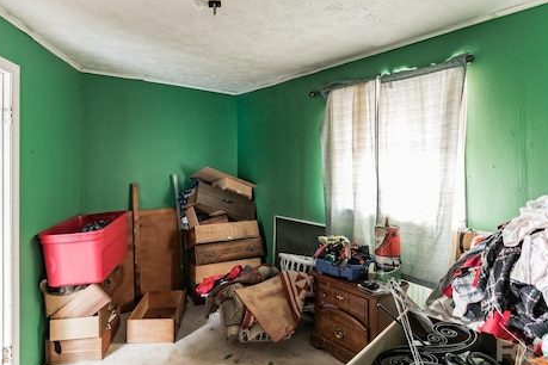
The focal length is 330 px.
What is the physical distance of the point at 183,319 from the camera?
314 centimetres

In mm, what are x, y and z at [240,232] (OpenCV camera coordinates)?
(-378, 525, 3611)

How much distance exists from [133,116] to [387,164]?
8.25ft

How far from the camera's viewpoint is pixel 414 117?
2.50 meters

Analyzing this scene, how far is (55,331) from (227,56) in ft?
8.17

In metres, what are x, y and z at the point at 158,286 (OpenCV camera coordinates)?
(-1.25, 1.11, 3.52)

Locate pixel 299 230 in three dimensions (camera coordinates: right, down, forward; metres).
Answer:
(0.24, 0.49, 3.54)

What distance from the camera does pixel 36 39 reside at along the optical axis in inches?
82.1

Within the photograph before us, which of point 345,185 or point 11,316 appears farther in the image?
point 345,185

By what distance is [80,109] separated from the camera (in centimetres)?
295

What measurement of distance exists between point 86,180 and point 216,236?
1404 millimetres

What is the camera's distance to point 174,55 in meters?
2.65

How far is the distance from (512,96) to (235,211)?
8.72 ft

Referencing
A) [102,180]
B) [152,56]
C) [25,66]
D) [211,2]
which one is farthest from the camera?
[102,180]

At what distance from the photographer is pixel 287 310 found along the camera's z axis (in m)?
2.73

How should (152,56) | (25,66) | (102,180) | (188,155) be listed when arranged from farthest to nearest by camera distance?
(188,155)
(102,180)
(152,56)
(25,66)

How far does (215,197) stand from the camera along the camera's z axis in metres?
3.62

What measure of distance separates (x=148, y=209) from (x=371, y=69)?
2.59m

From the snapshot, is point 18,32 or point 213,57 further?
point 213,57

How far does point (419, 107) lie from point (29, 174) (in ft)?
9.02

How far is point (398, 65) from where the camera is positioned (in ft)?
8.62

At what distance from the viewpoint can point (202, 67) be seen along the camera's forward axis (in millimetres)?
3035

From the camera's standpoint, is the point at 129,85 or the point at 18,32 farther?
the point at 129,85
